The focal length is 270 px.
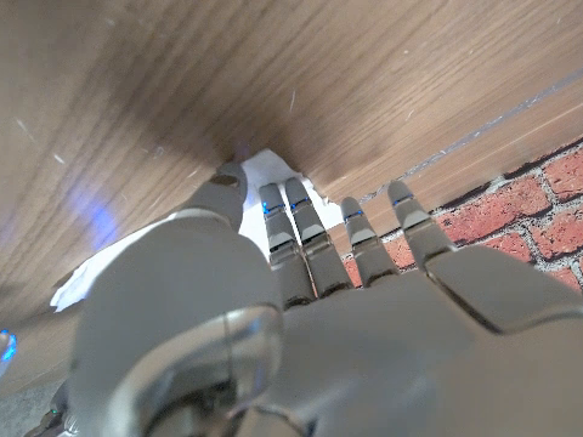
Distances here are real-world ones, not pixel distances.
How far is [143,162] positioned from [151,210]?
44 millimetres

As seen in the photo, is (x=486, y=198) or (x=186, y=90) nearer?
(x=186, y=90)

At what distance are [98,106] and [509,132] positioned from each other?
336 millimetres

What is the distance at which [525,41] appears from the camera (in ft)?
0.48

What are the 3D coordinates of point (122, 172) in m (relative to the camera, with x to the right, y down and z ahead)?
(-0.077, -0.019, 0.128)

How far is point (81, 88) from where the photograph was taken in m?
0.09

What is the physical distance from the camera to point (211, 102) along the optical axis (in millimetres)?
110

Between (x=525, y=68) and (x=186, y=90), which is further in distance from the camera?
(x=525, y=68)

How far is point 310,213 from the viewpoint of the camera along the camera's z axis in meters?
0.14

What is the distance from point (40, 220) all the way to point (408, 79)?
19.5 cm

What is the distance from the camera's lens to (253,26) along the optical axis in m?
0.09

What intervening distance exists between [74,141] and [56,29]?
0.04 meters

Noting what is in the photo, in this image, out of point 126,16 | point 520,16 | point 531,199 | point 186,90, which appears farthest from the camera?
point 531,199

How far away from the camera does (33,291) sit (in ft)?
0.66

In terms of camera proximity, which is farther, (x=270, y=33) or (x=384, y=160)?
(x=384, y=160)

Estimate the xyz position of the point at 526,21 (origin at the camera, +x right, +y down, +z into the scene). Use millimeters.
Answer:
(117, -90, 131)

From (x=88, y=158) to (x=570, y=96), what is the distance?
0.37 m

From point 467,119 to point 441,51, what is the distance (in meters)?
0.10

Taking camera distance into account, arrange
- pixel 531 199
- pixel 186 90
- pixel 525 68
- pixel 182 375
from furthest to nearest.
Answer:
pixel 531 199, pixel 525 68, pixel 186 90, pixel 182 375

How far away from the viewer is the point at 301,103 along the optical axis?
0.13 m

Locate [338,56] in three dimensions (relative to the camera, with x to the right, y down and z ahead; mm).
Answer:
(20, -61, 112)

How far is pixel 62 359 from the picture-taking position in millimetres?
464

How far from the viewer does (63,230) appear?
15.0cm
